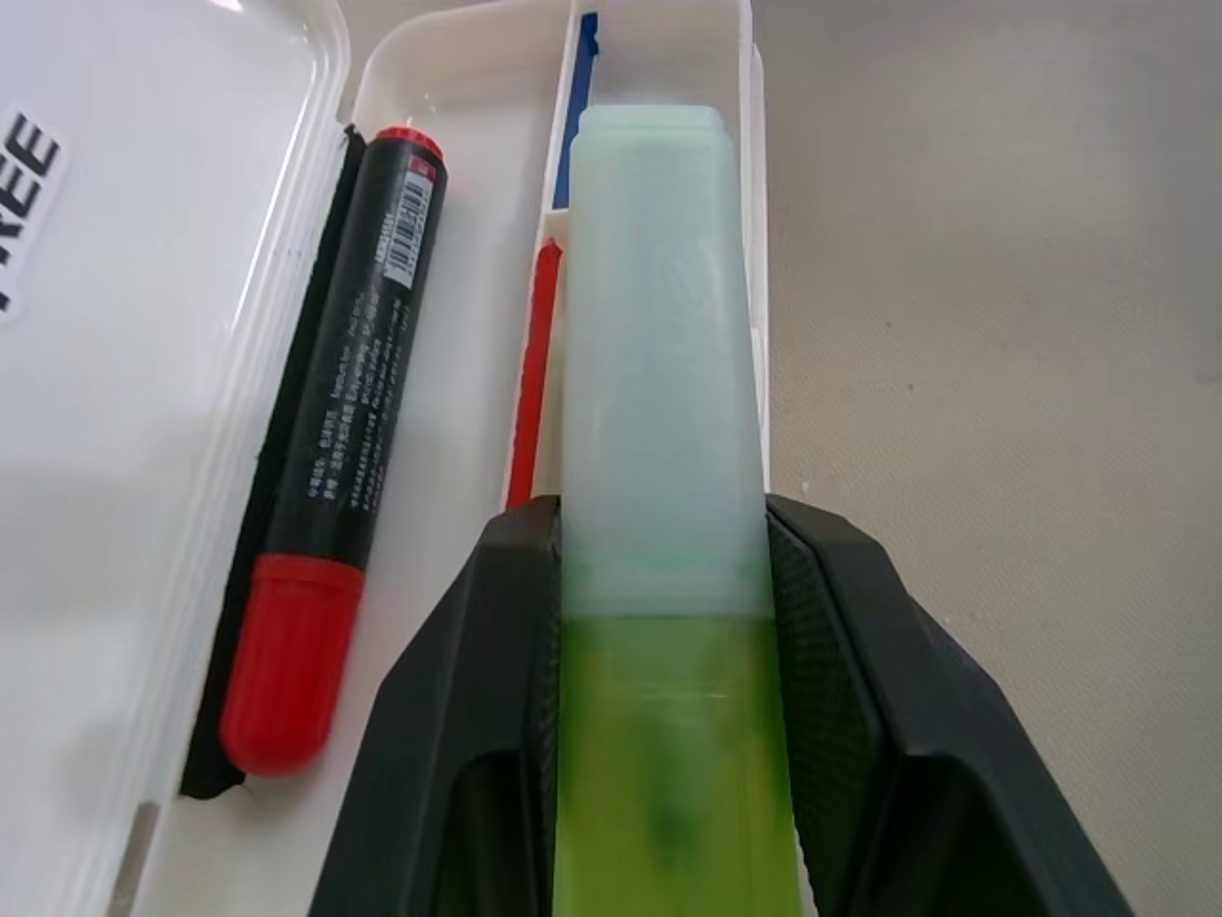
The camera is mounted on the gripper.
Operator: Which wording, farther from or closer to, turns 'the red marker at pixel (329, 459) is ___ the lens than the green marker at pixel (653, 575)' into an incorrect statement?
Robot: closer to
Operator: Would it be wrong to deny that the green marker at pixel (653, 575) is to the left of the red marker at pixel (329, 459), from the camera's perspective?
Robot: no
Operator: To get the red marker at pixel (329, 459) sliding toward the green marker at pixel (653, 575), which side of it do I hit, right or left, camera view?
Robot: left
